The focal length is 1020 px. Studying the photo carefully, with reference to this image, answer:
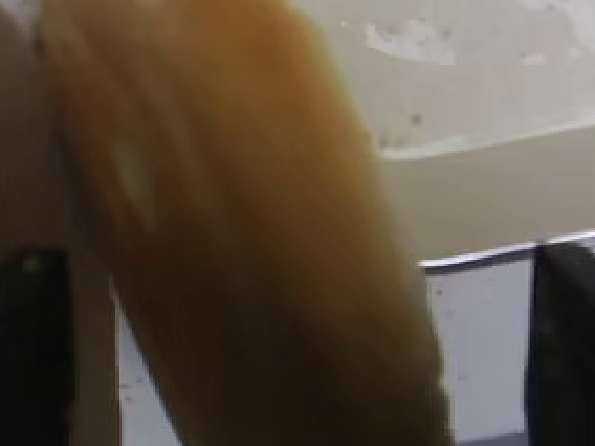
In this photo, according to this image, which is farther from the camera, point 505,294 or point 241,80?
point 505,294

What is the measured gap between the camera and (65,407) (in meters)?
0.120

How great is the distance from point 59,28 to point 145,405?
104 millimetres

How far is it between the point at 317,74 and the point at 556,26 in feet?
0.302

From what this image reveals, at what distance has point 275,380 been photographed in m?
0.111

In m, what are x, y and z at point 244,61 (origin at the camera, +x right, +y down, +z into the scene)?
(-0.006, -0.017, 0.105)

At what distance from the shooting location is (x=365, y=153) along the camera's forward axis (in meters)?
0.108

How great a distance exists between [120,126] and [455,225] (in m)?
0.077

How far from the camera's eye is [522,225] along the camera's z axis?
180 millimetres

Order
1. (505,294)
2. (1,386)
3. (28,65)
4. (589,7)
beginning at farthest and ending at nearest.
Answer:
(505,294), (589,7), (28,65), (1,386)

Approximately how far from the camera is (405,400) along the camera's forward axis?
10.7 cm

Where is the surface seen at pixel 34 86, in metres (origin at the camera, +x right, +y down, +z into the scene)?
(-0.038, -0.020, 0.148)

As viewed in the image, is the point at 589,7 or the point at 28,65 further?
the point at 589,7

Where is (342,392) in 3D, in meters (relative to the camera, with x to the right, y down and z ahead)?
(0.005, 0.017, 0.107)

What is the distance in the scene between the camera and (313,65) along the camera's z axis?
0.350ft

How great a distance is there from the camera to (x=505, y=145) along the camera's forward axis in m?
0.194

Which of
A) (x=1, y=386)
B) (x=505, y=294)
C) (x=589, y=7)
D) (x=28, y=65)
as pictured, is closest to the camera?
(x=1, y=386)

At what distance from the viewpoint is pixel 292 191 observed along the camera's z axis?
10.2 centimetres

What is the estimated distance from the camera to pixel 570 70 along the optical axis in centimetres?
18.9

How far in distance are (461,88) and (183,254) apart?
8.8 cm

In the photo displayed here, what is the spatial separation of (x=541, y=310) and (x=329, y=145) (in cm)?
3.1

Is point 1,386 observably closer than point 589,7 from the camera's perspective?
Yes

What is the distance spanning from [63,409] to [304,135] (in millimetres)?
43
